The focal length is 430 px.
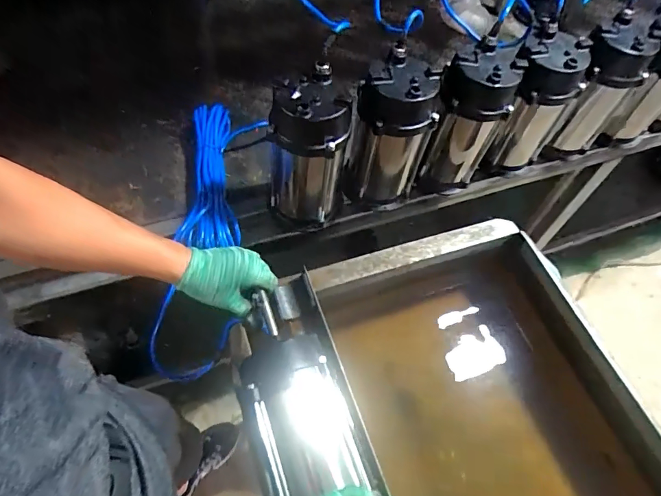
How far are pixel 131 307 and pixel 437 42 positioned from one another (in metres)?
1.121

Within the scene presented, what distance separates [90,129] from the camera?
0.894 metres

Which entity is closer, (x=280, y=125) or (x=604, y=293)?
(x=280, y=125)

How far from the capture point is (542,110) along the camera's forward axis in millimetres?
765

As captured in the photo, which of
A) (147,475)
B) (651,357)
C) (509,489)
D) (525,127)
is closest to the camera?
(147,475)

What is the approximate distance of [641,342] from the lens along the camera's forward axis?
153.9 centimetres

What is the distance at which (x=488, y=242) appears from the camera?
817 mm

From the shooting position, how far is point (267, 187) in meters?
0.835

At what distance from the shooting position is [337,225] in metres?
0.837

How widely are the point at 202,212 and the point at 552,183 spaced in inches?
38.31

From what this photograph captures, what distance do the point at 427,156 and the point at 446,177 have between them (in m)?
0.079

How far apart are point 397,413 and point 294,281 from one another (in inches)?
12.76

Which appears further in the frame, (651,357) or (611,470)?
(651,357)

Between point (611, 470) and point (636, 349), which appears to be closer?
point (611, 470)

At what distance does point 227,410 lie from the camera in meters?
1.338

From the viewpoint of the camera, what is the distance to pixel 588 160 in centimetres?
98.9

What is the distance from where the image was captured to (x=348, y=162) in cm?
87.8

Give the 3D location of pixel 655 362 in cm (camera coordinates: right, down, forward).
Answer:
(113.6, 39.9, 151.0)

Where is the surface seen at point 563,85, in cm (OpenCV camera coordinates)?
(38.6, -27.0, 71.6)

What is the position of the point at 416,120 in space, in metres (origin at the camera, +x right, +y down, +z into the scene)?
(0.135, -0.199, 0.676)

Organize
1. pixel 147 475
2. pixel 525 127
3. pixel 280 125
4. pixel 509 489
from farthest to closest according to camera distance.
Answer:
pixel 525 127 > pixel 509 489 > pixel 280 125 > pixel 147 475

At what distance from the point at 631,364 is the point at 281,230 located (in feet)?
4.673

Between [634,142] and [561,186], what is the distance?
0.742 feet
